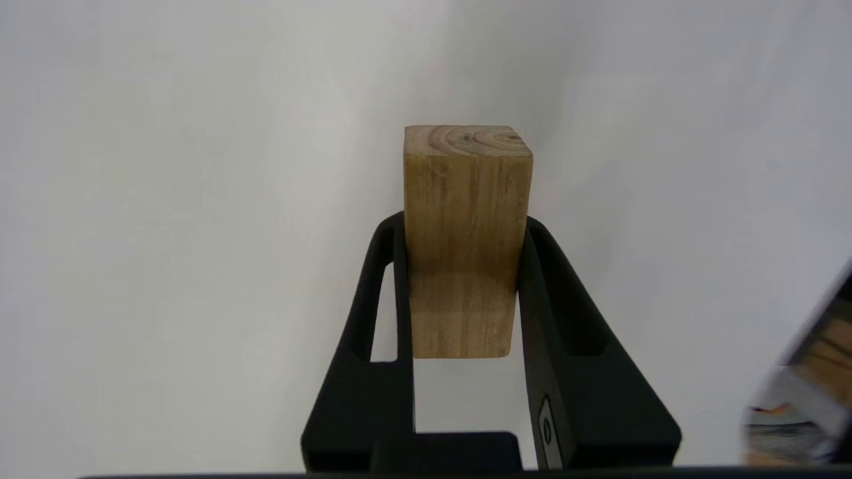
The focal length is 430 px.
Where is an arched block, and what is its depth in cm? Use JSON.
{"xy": [466, 233], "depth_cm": 10.3}
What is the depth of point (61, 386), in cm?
21.5
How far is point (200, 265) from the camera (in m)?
0.20
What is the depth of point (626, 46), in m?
0.17
